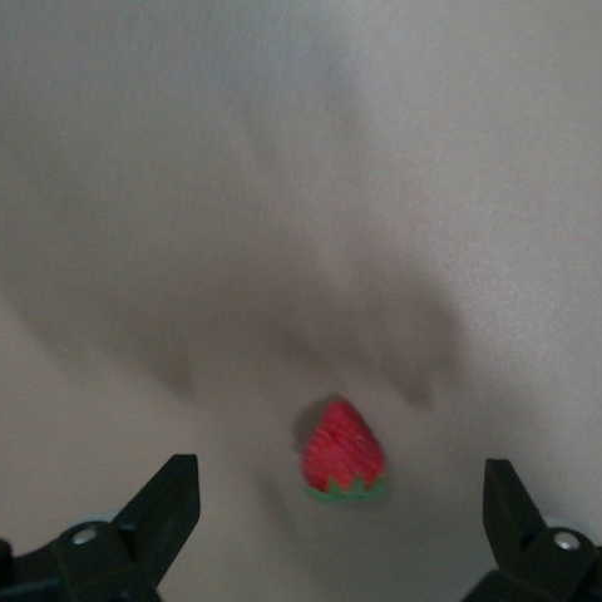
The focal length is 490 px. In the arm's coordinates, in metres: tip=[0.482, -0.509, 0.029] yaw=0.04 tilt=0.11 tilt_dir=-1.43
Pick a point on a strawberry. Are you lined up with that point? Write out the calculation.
Strawberry: pixel (341, 458)
Going straight down, the gripper lands at: (345, 457)
Error right in the picture ≈ -0.002 m
Error up in the picture ≈ 0.000 m
Picture right, in the arm's axes = (cos(yaw), sin(yaw)) = (cos(0.04), sin(0.04)) = (0.999, 0.040)
Picture up, in the arm's axes = (-sin(yaw), cos(yaw)) = (-0.040, 0.999)
Move = error right * picture right + error up * picture up = -0.002 * (0.999, 0.040) + 0.000 * (-0.040, 0.999) = (-0.002, 0.000) m
Goal = tip + move = (0.482, -0.509) + (-0.002, 0.000) = (0.480, -0.509) m
Distance to move = sqrt((-0.002)^2 + 0.000^2) = 0.002 m
Lined up (within 0.02 m)? 0.002 < 0.02, so yes
